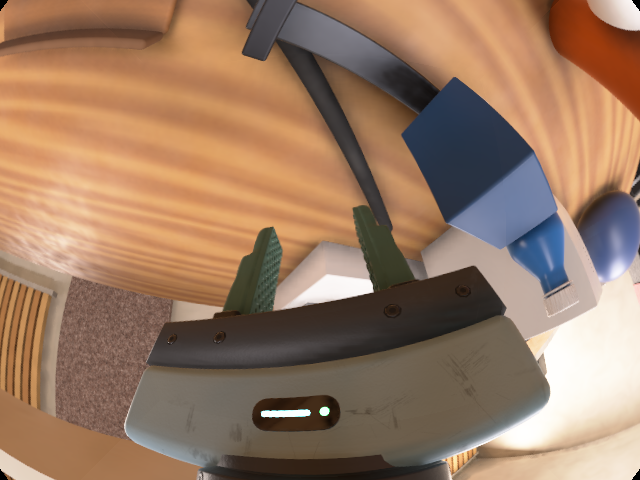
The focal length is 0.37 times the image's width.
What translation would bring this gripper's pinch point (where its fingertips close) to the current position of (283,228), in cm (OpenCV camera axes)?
(-4.9, -1.0, 18.2)

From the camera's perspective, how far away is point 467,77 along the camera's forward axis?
0.498 feet

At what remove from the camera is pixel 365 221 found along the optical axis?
125 millimetres

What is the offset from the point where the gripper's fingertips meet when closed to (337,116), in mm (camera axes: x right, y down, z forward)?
(17, -93, 20)

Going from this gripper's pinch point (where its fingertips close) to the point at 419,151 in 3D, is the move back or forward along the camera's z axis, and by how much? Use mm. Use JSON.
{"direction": "back", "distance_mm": 20}

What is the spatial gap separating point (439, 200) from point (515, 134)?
0.06m

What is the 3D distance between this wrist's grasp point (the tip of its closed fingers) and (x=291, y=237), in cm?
20.7

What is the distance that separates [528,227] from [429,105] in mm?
111

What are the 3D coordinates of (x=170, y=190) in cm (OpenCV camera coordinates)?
(-18.0, -6.0, 24.3)

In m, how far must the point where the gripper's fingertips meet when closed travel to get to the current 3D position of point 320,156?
0.11

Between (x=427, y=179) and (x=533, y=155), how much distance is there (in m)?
0.06

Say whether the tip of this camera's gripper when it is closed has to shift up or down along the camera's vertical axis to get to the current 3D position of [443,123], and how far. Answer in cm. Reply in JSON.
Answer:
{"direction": "up", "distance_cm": 6.3}

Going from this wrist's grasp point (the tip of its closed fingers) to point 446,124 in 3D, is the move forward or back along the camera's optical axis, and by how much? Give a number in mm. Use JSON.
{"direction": "back", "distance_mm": 38}

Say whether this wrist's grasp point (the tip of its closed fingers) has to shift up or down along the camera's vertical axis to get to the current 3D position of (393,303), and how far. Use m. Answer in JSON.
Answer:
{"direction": "down", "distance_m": 0.024}

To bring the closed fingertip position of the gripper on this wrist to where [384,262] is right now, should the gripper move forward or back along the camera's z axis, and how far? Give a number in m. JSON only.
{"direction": "back", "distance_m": 0.060}

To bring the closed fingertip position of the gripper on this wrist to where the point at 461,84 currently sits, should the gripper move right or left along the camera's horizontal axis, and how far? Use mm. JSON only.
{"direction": "right", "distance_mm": 88}

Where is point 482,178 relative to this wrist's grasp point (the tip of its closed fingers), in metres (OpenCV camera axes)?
(0.080, -0.023, -0.060)

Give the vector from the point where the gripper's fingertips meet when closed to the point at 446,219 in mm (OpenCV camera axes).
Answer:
(68, -4, -43)

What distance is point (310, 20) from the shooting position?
0.339ft

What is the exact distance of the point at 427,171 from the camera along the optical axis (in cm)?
12.5
